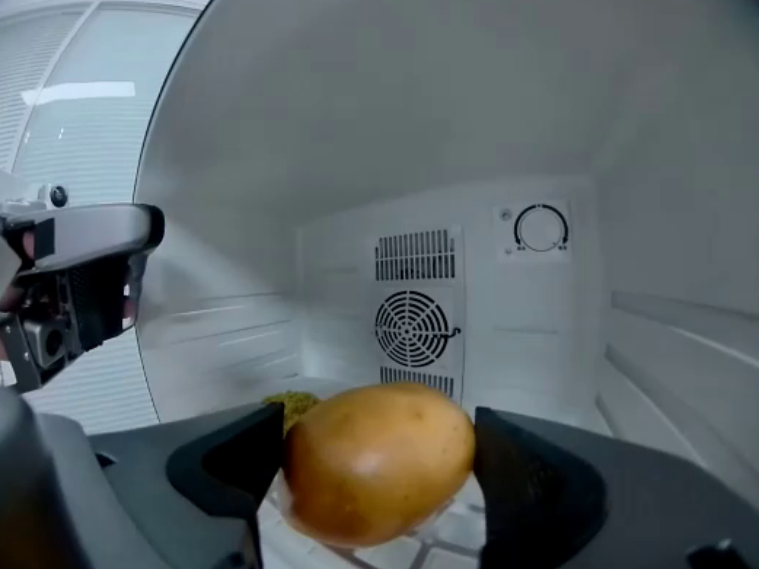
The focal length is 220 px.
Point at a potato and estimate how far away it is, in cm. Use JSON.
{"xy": [378, 462], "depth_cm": 5.7}
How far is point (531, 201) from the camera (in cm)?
15.9
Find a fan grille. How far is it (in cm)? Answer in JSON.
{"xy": [413, 328], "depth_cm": 21.8}
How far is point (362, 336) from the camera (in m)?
0.266
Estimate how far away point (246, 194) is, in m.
0.181
